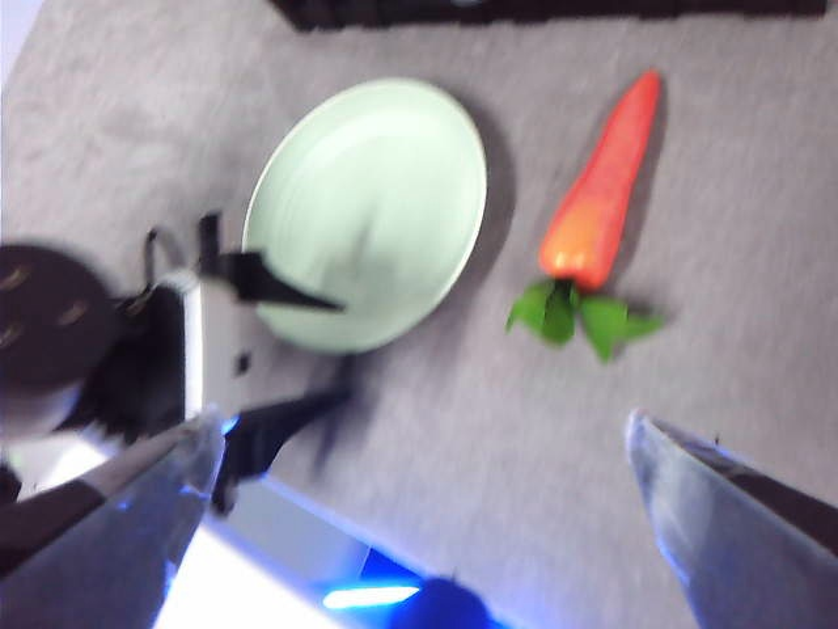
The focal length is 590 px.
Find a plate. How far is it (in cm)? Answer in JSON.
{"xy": [373, 198], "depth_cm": 44.1}
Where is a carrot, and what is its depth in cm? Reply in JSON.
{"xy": [596, 198], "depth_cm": 33.4}
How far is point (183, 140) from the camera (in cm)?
55.5
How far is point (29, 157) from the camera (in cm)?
67.4
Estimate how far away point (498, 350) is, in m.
0.370
